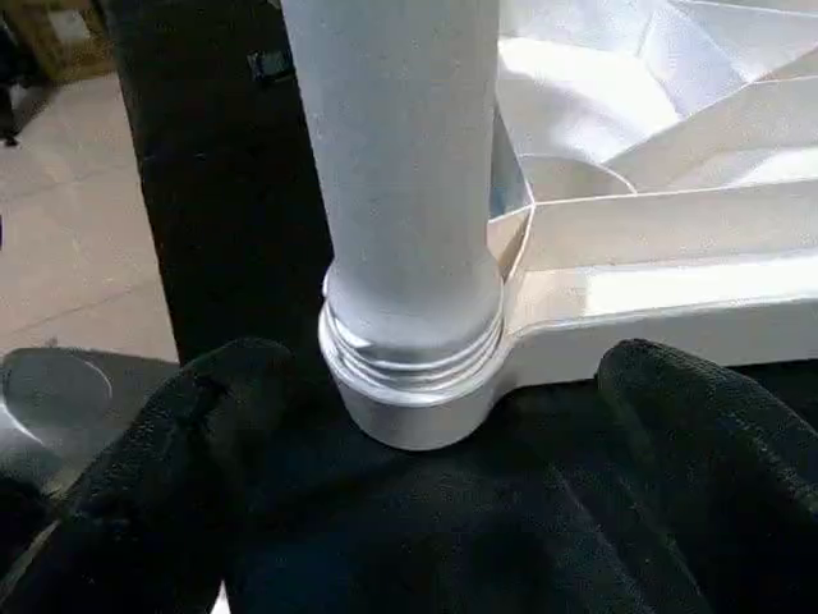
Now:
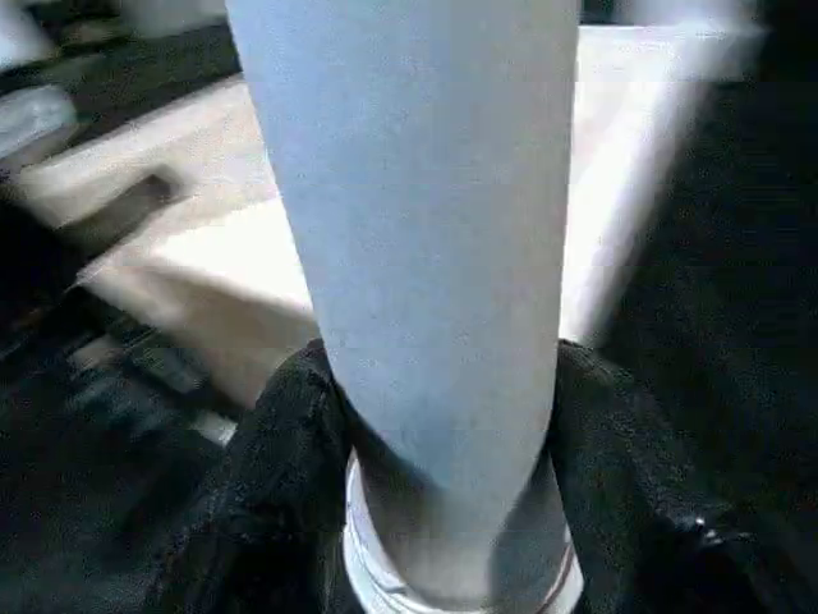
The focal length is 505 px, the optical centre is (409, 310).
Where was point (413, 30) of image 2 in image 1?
out of view
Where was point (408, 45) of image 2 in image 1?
out of view
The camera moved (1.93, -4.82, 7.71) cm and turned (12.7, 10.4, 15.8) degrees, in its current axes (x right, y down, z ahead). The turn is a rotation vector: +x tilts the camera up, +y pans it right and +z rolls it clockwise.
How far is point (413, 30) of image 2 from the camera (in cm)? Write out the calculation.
In image 1: out of view, so can't triangulate
Estimated depth ≈ 5.1 cm
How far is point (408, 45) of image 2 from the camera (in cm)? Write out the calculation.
In image 1: out of view, so can't triangulate
Estimated depth ≈ 5.2 cm
